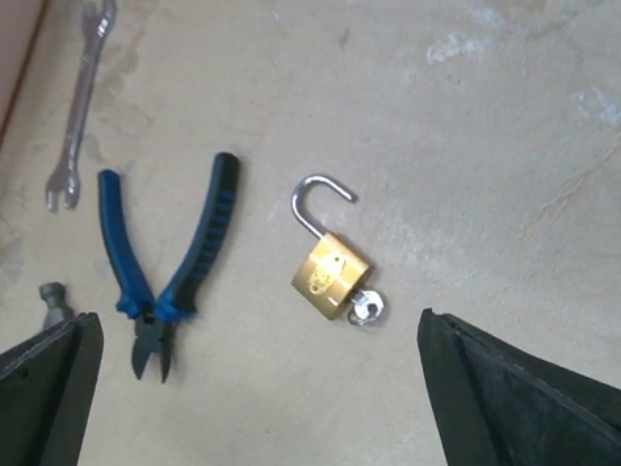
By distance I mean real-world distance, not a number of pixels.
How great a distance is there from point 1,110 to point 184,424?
0.315 m

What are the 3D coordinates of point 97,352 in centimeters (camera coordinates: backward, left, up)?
(-14.0, 5.4, -3.0)

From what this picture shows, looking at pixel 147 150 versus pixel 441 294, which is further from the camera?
pixel 147 150

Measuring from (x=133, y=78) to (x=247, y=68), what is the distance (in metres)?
0.105

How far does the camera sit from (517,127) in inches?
10.83

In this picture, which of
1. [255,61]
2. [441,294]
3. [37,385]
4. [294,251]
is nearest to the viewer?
[37,385]

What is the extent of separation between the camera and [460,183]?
28.6 cm

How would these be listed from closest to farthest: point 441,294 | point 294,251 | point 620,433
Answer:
point 620,433
point 441,294
point 294,251

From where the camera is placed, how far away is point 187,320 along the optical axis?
0.363 m

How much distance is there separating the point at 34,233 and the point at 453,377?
16.31 inches

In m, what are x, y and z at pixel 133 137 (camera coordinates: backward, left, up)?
(-0.403, 0.129, 0.070)

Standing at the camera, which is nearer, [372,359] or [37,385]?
[37,385]

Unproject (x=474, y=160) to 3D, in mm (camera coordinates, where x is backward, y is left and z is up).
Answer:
(-283, -79, 35)

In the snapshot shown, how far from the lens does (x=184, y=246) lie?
370 millimetres

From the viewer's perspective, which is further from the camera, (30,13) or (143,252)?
(30,13)

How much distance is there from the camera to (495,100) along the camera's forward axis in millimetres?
281

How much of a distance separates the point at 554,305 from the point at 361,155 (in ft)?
0.397

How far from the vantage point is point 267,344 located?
33.2 centimetres

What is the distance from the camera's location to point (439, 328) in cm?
13.3

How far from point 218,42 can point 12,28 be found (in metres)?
0.206

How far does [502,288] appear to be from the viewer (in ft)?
0.892

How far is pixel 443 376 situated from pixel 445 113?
0.190m

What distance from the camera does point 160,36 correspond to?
15.74 inches
